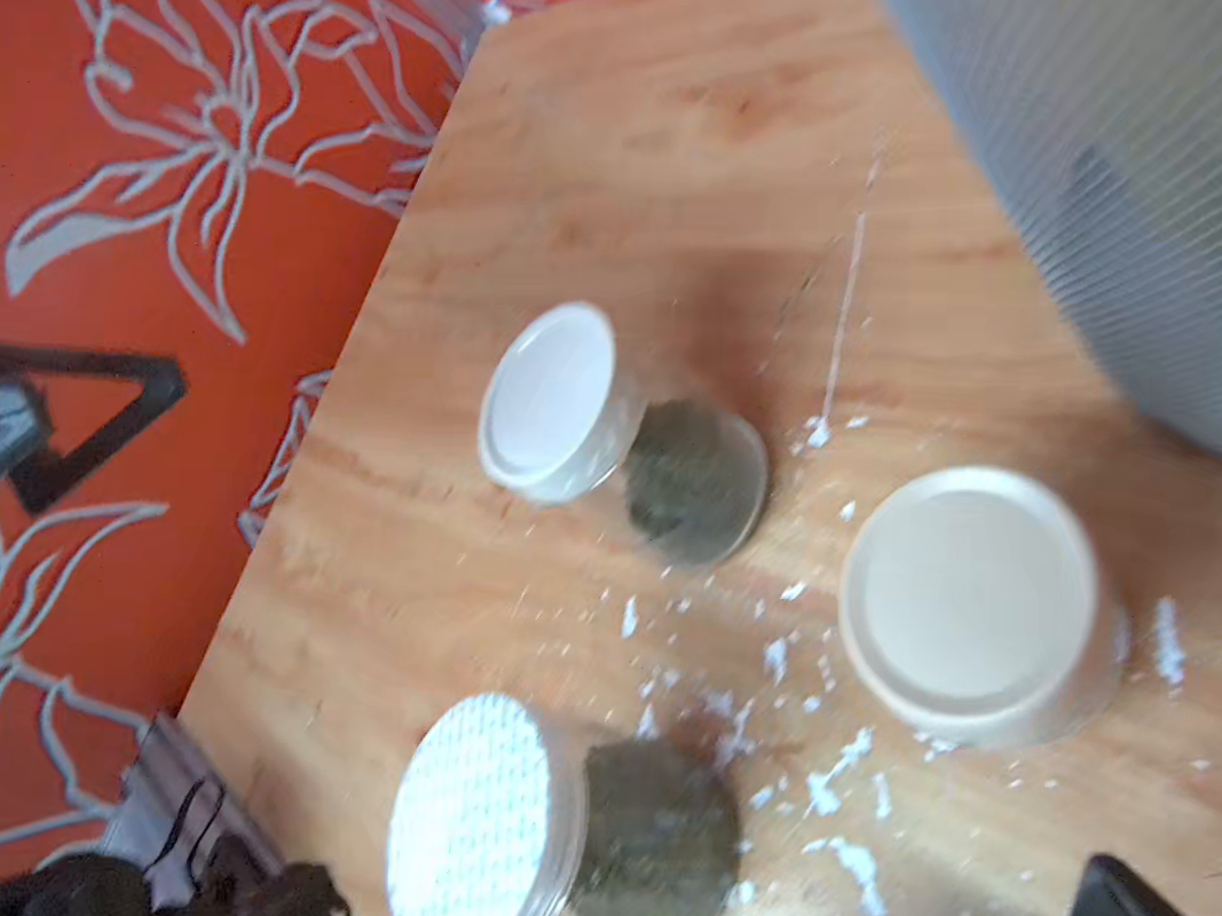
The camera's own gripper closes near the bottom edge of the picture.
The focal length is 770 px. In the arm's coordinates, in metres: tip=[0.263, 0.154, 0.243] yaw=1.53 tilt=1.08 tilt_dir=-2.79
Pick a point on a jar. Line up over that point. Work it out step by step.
Jar: at (593, 429)
Where the gripper would land: (1103, 905)
Offset right in the image ≈ -0.135 m
Offset up in the image ≈ 0.158 m
Image right, in the arm's axes = (cos(yaw), sin(yaw)) = (cos(1.53), sin(1.53)) = (0.041, 0.999)
Image up, in the arm's axes = (-sin(yaw), cos(yaw)) = (-0.999, 0.041)
Move = offset right * image right + offset up * image up = -0.135 * (0.041, 0.999) + 0.158 * (-0.999, 0.041) = (-0.163, -0.128) m
Target = tip + move = (0.263, 0.154) + (-0.163, -0.128) = (0.100, 0.026) m
Distance to move = sqrt((-0.163)^2 + (-0.128)^2) = 0.207 m
Lined up already (within 0.02 m)? 0.207 >= 0.02, so no
